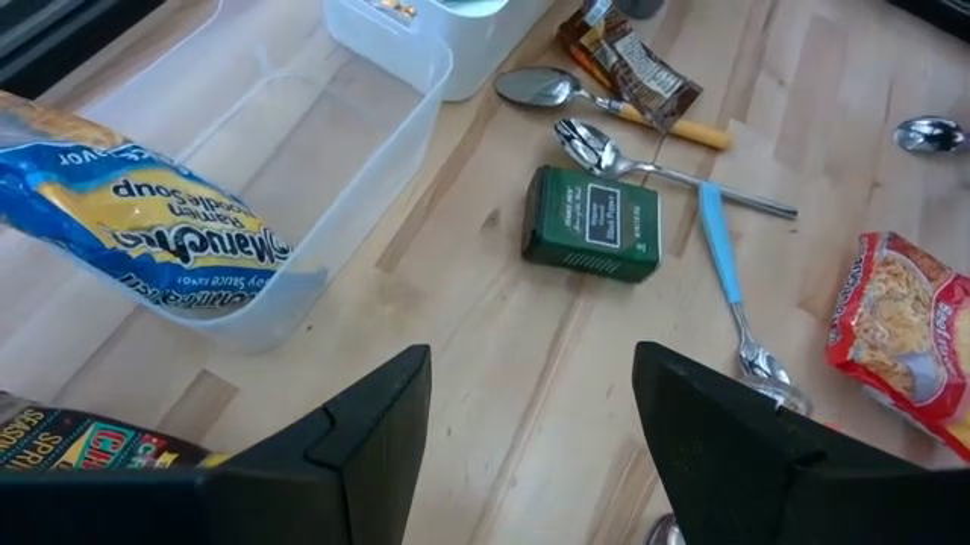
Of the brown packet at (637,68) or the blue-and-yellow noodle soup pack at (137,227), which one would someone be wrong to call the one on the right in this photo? the blue-and-yellow noodle soup pack
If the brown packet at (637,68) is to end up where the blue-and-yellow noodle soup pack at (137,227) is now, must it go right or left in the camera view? left
